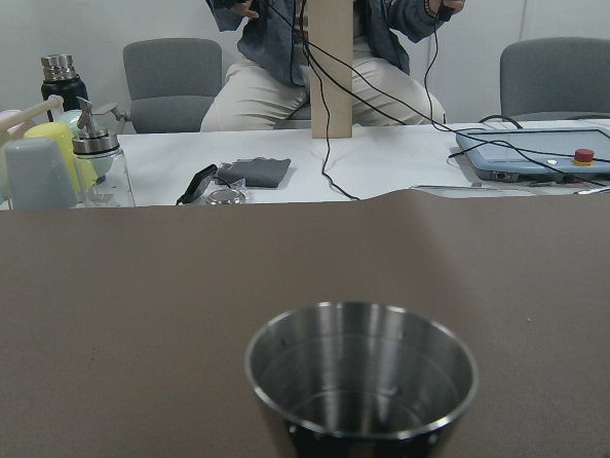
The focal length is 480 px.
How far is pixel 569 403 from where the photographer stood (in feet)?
0.866

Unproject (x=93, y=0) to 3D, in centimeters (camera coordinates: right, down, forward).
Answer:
(-93.3, -101.1, 210.7)

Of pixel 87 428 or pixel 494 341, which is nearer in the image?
pixel 87 428

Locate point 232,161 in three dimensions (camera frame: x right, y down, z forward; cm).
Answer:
(-14.6, -13.6, 96.5)

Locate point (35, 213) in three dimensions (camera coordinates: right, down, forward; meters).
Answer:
(-0.295, -0.017, 0.524)

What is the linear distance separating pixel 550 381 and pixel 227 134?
39.00 inches

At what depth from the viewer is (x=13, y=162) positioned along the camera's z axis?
1.822 ft

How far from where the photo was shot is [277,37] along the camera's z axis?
1285mm

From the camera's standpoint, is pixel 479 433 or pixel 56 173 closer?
pixel 479 433

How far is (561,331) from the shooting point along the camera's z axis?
0.317m

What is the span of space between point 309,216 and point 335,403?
0.267 meters

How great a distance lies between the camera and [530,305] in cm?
34.3

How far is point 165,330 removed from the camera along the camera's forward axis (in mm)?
334

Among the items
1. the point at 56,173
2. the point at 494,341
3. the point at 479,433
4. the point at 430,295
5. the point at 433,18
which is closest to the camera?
the point at 479,433

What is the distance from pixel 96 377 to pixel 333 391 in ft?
0.503

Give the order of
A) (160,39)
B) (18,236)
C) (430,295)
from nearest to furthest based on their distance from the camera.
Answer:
1. (430,295)
2. (18,236)
3. (160,39)

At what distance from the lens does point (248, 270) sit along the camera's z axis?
40.1 cm

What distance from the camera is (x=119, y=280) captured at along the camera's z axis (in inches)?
15.50

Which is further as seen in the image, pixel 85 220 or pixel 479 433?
pixel 85 220

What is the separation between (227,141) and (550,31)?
6.057 feet

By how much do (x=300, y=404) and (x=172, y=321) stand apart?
0.141 metres

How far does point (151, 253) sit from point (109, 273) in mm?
43

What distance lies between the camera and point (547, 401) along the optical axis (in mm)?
266
